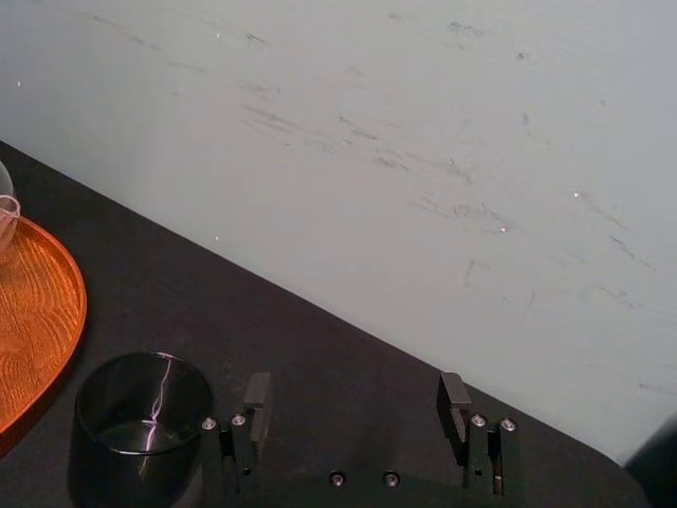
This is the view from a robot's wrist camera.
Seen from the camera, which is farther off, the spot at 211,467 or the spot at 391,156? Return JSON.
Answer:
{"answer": "spot at 391,156"}
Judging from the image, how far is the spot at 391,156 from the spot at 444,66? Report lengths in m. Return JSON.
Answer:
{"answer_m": 0.084}
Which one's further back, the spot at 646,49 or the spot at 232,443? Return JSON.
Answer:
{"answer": "spot at 646,49"}
